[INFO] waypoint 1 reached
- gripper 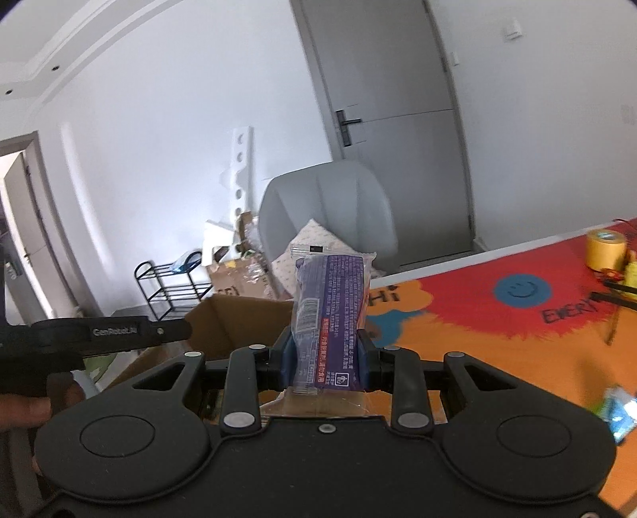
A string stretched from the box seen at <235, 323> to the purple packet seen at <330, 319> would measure 266 mm.
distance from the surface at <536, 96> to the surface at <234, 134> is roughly 1653 mm
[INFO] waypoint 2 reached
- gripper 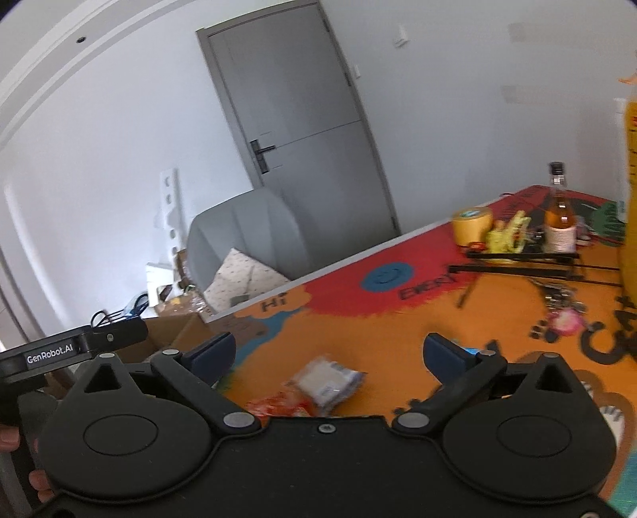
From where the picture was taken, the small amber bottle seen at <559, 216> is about 337 mm away.
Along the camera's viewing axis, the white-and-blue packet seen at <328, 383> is 300 mm out.
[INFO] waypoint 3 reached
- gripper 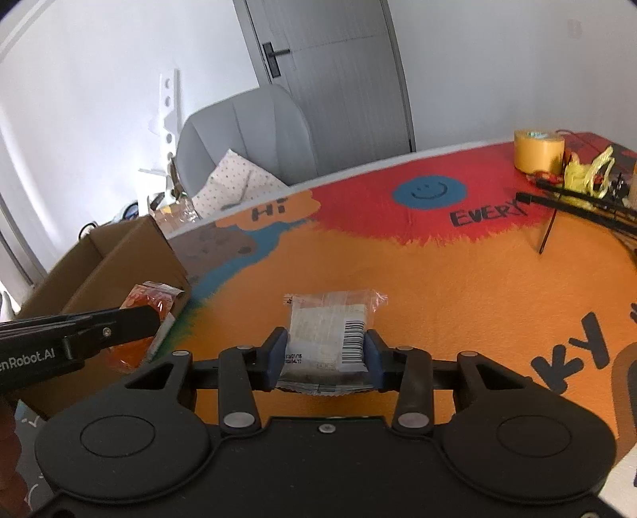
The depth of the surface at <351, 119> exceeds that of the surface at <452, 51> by 755 mm.
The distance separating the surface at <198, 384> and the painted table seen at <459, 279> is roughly 209 mm.
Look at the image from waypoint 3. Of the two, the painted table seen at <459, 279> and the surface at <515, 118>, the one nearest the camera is the painted table seen at <459, 279>.
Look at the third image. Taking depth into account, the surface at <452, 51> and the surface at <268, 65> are 1027 mm apart.
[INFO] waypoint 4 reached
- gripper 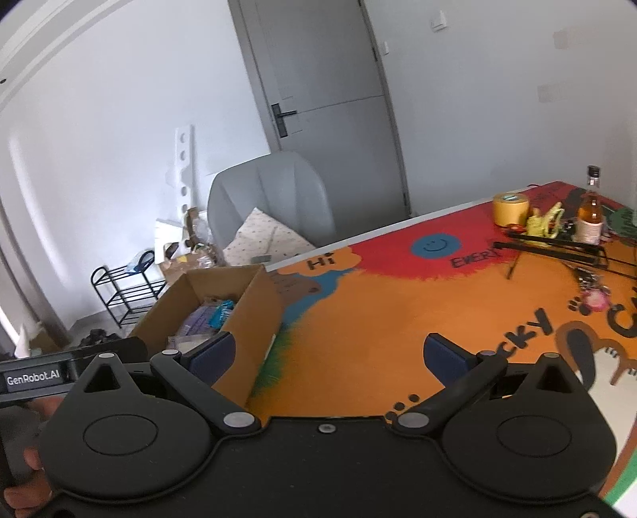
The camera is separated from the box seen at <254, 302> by 360 mm.
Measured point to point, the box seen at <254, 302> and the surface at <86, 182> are 2179 mm apart.
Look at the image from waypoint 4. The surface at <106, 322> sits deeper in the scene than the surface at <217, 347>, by 1882 mm.
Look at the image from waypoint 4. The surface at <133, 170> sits 1653 mm from the camera.
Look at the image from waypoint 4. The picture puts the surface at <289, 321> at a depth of 444 mm.
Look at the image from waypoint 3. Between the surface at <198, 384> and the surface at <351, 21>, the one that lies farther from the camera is the surface at <351, 21>.
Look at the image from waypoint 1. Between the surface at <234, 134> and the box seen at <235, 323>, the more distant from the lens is the surface at <234, 134>.
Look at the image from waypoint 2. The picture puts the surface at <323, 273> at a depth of 607 mm.
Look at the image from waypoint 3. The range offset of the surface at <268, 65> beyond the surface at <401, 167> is 1005 mm.
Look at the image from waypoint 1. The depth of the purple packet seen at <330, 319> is 129 mm.
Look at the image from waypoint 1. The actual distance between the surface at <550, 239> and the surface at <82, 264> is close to 3084 mm.
